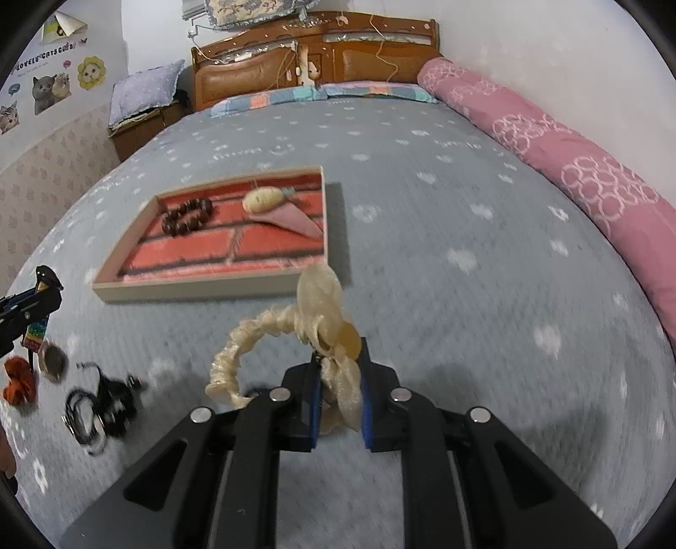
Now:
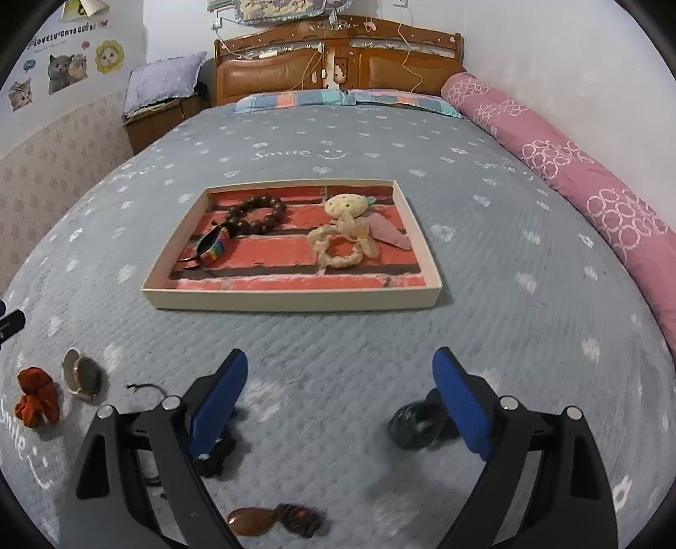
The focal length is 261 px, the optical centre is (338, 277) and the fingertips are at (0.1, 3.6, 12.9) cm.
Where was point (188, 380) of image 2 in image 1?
[116, 359]
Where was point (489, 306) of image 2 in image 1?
[399, 288]
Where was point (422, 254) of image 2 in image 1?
[325, 237]
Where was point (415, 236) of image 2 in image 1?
[323, 219]
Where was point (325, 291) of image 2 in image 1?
[222, 278]
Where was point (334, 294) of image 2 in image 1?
[229, 281]
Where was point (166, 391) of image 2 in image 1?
[101, 369]
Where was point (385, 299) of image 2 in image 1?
[272, 283]
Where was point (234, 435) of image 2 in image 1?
[136, 404]
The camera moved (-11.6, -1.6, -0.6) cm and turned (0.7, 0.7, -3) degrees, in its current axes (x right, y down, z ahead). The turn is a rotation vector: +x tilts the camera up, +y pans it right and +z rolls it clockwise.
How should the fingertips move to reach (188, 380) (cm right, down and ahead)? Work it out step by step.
In image 1: (116, 359)
Lens distortion: too large to triangulate
Estimated depth ≈ 20.3 cm
Right of the camera ≈ -14.2 cm
Down from the camera ≈ 9.8 cm
Offset = (right, down, depth) - fingertips = (-14.2, 9.8, 20.3) - (0.1, 3.6, 12.9) = (-14.3, 6.2, 7.4) cm
If I closed now, would that point be between the fingertips? no
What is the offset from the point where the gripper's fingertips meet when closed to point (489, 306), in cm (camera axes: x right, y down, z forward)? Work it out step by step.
In image 1: (399, 288)
Lens distortion: too large to triangulate
Estimated depth ≈ 26.2 cm
Right of the camera ≈ 17.3 cm
Down from the camera ≈ 3.4 cm
Offset = (right, down, depth) - fingertips = (17.3, 3.4, 26.2) - (0.1, 3.6, 12.9) = (17.2, -0.2, 13.3) cm
If I closed now, would that point be between the fingertips? no
